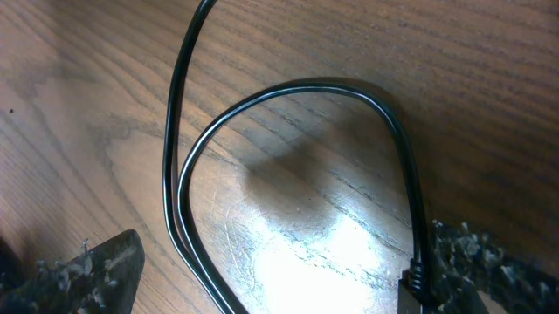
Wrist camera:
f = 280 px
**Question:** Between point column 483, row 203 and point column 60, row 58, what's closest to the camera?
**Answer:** Point column 483, row 203

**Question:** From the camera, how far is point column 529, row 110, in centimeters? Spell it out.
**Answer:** Eight centimetres

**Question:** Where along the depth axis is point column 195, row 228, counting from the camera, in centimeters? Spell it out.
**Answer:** Fifteen centimetres

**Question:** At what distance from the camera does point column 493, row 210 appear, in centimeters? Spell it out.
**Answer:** Nine centimetres

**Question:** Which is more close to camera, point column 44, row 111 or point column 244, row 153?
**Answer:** Point column 244, row 153

